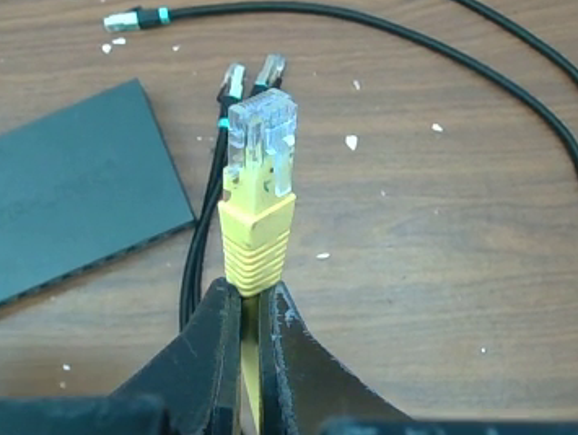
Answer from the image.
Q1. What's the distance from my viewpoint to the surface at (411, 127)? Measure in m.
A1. Roughly 0.423 meters

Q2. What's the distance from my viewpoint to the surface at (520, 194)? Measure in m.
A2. Roughly 0.417 meters

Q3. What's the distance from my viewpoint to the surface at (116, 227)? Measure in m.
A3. Roughly 0.387 meters

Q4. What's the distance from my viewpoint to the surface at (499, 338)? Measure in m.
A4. Roughly 0.402 meters

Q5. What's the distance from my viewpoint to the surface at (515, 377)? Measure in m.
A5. Roughly 0.398 meters

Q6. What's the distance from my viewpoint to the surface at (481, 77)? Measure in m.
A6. Roughly 0.430 meters

